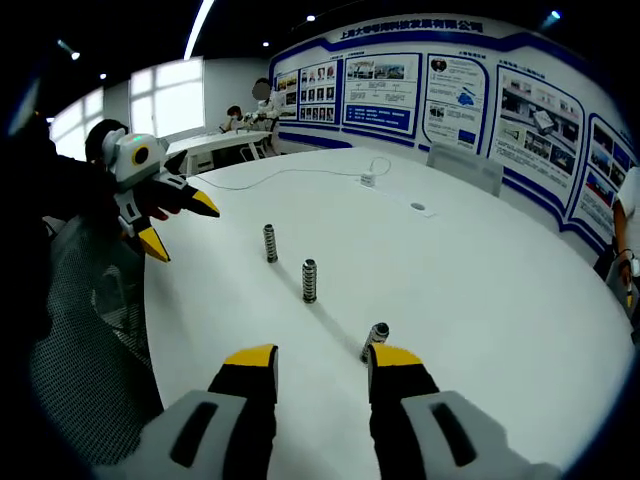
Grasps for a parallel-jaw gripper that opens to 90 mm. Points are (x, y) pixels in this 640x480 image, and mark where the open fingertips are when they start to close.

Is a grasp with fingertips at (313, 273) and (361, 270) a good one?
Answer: No

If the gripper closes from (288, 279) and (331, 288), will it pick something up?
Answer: Yes

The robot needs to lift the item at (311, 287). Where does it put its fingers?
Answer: [[293, 283], [325, 283]]

